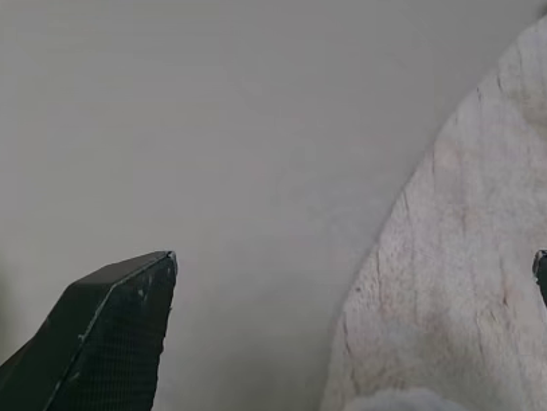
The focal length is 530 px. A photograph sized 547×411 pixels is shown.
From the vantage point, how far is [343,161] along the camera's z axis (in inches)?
10.58

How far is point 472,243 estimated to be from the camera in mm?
211

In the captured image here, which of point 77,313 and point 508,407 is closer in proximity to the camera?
point 77,313

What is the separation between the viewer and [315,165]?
0.267 metres

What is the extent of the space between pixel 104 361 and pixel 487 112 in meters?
0.267

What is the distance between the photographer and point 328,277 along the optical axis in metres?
0.209

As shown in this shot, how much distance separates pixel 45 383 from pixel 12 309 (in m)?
0.165

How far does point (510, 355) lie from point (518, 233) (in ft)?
0.194

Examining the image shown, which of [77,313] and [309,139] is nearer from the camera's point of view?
[77,313]

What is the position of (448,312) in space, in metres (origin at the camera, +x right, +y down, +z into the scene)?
(0.064, 0.039, 0.190)

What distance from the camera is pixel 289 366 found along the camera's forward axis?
0.590ft

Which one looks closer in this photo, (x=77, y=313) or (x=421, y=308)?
(x=77, y=313)

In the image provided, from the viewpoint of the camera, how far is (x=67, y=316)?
2.82 inches

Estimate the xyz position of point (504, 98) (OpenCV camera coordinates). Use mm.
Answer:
(131, -61, 295)

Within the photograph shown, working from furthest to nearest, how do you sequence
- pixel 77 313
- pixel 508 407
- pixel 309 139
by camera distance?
pixel 309 139
pixel 508 407
pixel 77 313

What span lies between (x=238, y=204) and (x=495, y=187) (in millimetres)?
118

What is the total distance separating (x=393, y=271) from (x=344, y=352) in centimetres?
4.0

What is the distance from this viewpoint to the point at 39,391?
0.198ft

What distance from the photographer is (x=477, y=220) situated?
0.726 feet

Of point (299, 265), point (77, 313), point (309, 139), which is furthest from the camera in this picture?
point (309, 139)

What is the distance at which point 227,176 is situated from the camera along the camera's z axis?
0.866ft

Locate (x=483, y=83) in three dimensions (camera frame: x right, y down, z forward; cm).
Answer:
(12.3, -7.2, 30.8)
